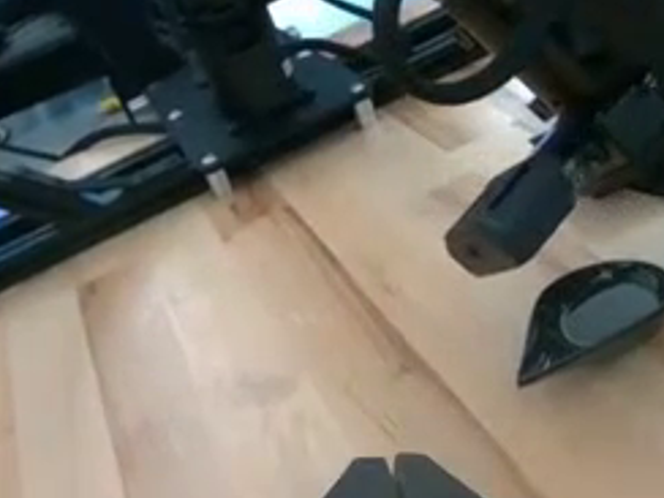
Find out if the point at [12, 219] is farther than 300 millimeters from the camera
Yes.

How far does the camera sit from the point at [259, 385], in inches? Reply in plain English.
The point at [259, 385] sits 15.5 inches from the camera.

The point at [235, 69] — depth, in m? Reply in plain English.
Looking through the camera, the point at [235, 69] is about 0.572 meters away.

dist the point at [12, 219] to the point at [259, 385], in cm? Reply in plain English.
The segment joining the point at [12, 219] and the point at [259, 385] has a length of 28.6 centimeters.

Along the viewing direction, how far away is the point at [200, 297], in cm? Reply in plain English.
Seen from the camera, the point at [200, 297] lies at a depth of 47.6 centimeters.

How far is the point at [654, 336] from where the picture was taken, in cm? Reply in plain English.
From where the picture was taken, the point at [654, 336] is about 34.1 centimeters away.

